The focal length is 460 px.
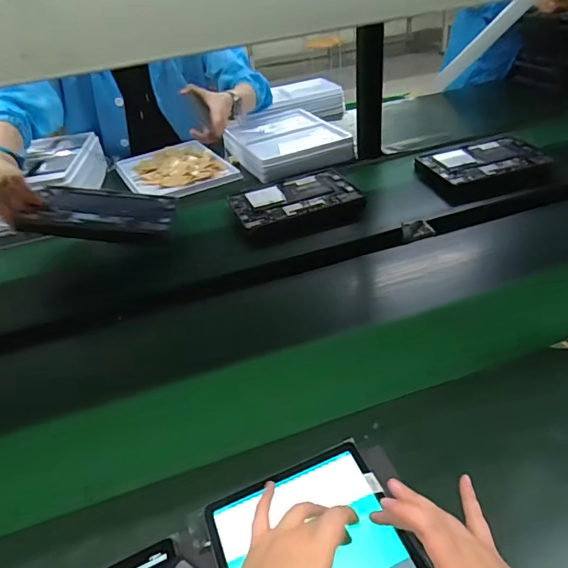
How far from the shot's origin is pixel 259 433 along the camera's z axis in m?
0.781

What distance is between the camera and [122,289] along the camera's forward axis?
2.536ft

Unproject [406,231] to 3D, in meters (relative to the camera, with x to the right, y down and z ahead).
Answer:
(0.224, -0.097, 0.842)

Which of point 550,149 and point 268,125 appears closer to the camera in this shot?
point 268,125

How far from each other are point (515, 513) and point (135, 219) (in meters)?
0.710

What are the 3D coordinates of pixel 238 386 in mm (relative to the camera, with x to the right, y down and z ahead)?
(-80, 181, 809)

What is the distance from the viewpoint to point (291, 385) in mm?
812

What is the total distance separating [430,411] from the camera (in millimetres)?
535

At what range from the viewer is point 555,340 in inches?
24.23

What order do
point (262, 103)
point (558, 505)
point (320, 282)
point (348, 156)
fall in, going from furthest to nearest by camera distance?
point (262, 103) > point (348, 156) > point (320, 282) > point (558, 505)

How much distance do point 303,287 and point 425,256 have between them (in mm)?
240

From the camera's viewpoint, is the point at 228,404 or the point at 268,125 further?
the point at 268,125

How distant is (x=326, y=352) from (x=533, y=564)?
442 millimetres

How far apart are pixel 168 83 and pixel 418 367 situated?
0.950 metres

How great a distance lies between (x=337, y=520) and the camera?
0.359 m

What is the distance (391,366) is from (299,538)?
0.461m

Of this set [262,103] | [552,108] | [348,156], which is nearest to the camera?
[348,156]

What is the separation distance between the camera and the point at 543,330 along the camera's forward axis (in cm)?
62.3

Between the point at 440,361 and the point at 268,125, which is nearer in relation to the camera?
the point at 440,361

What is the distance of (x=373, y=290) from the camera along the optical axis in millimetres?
877

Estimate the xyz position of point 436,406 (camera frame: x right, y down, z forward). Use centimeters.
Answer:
(17.9, 14.3, 53.8)

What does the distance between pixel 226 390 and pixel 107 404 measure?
19.5 cm

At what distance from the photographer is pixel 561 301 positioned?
61.5 centimetres
